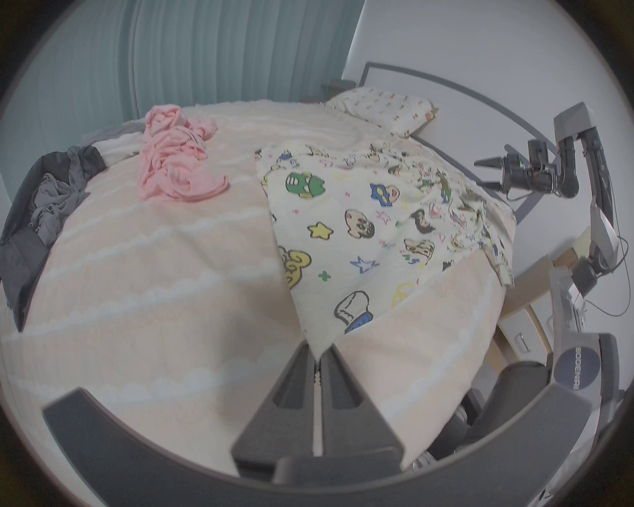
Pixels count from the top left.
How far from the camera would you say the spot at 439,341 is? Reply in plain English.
The distance from the camera to the spot at 439,341 is 130 mm.
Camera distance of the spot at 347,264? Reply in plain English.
The distance from the camera to the spot at 347,264 is 151 mm.
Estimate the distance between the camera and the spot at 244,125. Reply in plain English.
The picture puts the spot at 244,125 at a depth of 392 mm.
